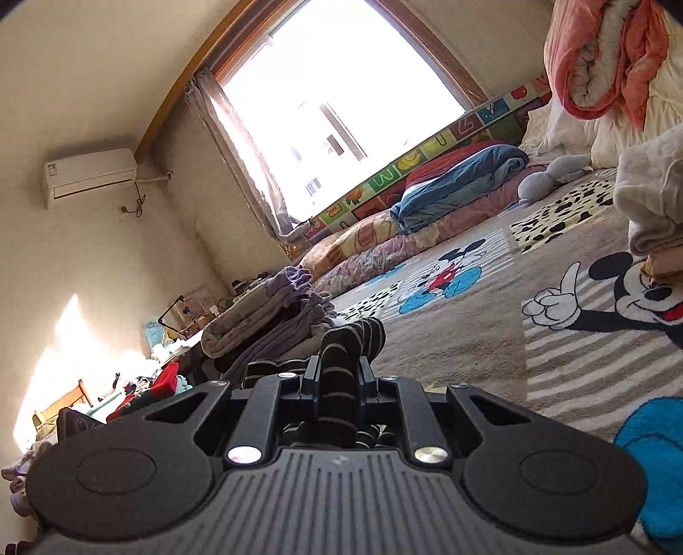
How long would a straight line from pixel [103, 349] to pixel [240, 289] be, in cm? 111 cm.
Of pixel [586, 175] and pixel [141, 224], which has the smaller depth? Pixel [586, 175].
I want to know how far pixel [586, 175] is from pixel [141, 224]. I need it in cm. 265 cm.
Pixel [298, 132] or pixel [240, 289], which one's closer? Pixel [298, 132].
